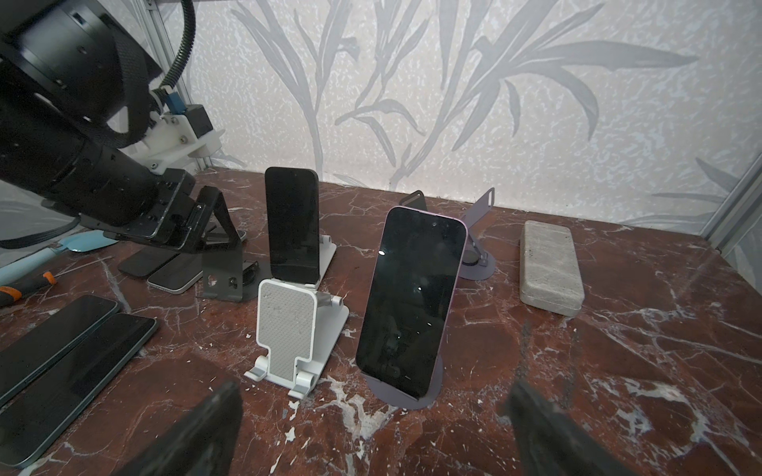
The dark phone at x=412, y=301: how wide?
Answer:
6.9 cm.
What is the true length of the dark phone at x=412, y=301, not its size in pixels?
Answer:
14.3 cm.
